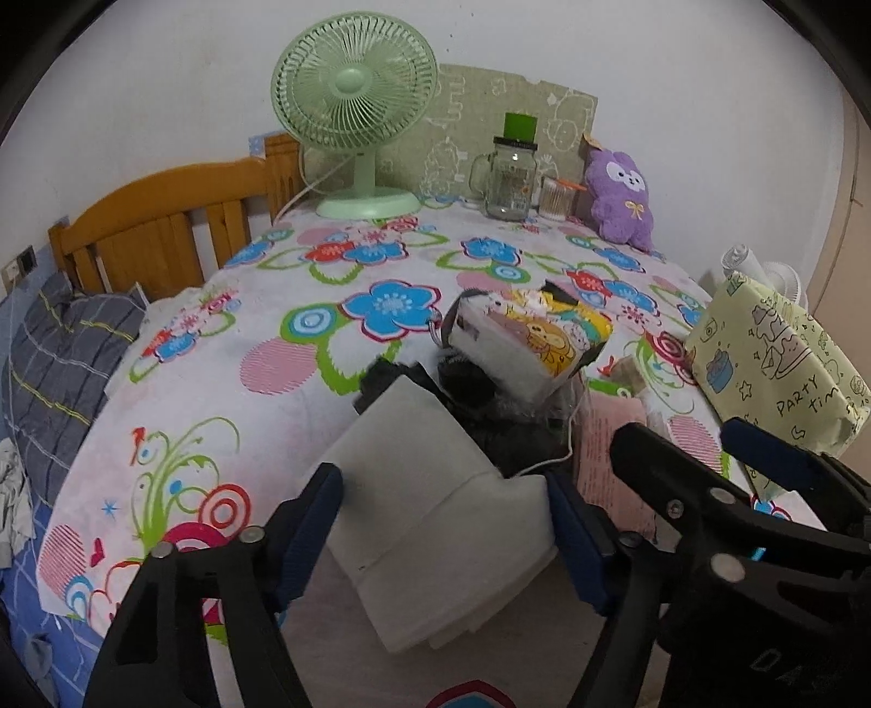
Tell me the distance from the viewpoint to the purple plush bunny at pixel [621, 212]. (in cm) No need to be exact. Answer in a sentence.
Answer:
In this image, the depth of the purple plush bunny at pixel [621, 212] is roughly 47 cm.
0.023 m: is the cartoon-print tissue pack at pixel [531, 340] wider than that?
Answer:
Yes
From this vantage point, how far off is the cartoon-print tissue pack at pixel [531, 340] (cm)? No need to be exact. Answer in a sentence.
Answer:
Looking through the camera, the cartoon-print tissue pack at pixel [531, 340] is about 12 cm away.
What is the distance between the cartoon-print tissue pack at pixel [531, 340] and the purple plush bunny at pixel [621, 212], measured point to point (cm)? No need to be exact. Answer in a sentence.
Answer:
The segment joining the cartoon-print tissue pack at pixel [531, 340] and the purple plush bunny at pixel [621, 212] has a length of 52 cm.
